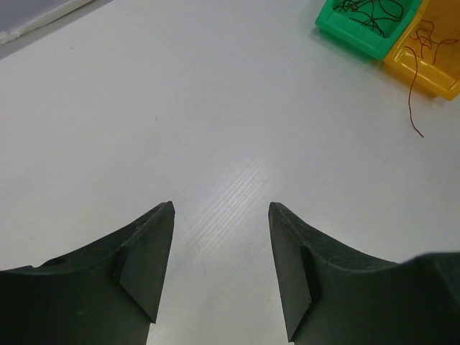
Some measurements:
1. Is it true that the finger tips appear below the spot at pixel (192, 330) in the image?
no
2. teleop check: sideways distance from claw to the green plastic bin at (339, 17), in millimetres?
right: 172
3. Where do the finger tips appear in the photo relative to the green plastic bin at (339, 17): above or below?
below
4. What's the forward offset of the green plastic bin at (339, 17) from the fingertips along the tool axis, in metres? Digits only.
0.376
